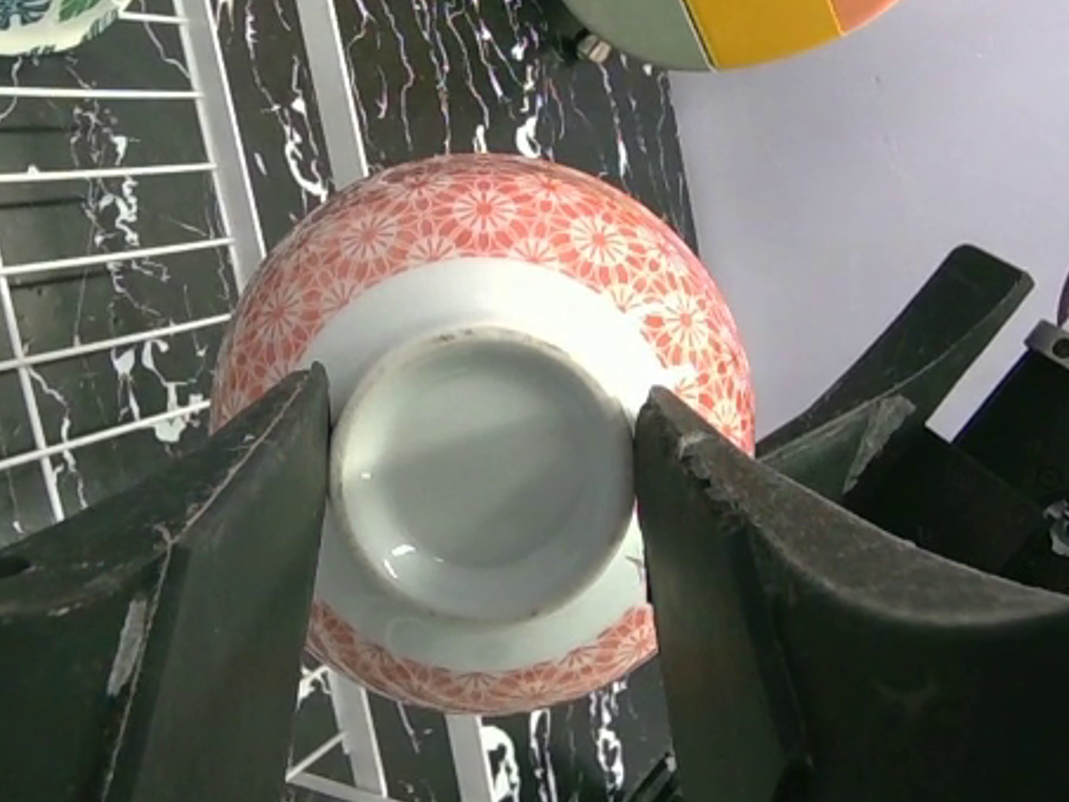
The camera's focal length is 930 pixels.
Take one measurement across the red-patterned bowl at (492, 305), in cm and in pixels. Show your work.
Actual span ~ 10.0 cm
Edges: (386, 170), (608, 683)
Apparent span = sqrt((608 - 386)**2 + (683 - 170)**2) = 559 px
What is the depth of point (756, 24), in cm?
55.8
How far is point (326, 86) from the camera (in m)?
0.294
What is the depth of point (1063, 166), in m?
0.669
